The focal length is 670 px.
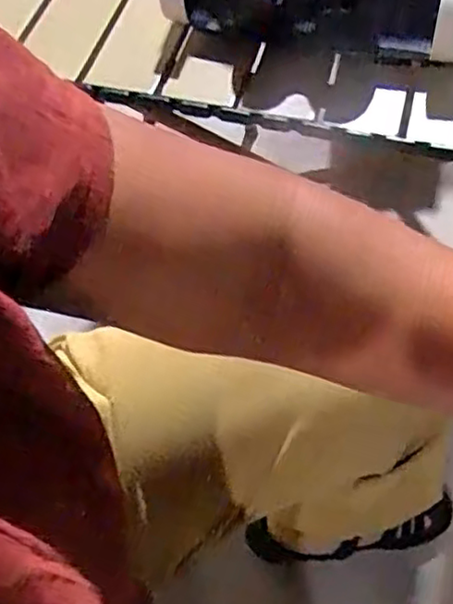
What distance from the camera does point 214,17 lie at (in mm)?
505

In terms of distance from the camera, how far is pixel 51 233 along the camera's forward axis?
235 mm

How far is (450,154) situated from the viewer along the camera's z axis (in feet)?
1.453

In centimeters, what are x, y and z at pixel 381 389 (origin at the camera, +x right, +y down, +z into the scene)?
(7.4, 4.1, 30.7)

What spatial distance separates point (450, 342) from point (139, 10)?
37.2 cm

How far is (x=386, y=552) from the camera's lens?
75.7cm

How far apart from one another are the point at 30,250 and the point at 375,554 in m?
0.654

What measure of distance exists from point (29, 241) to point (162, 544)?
0.940ft

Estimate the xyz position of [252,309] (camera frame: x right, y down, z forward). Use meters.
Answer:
(0.013, 0.003, 0.300)

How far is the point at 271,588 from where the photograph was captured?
772mm

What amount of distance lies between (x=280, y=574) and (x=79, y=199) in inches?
25.60

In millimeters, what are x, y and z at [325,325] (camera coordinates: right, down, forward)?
(46, 10, 297)

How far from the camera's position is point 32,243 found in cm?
23.2

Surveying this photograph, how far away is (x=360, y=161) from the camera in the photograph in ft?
1.556

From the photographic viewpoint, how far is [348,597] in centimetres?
75.5

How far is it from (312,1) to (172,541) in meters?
0.389

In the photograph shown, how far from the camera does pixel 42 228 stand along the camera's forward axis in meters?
0.232
